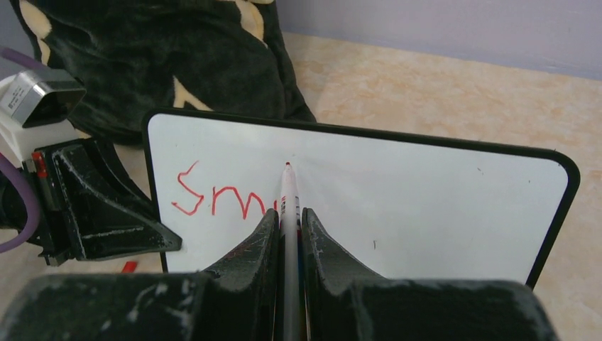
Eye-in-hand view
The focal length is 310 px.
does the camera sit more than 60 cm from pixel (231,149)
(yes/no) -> no
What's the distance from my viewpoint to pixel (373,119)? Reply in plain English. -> The estimated depth of pixel (373,119) from the camera is 45 cm.
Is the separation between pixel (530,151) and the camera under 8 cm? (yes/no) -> no
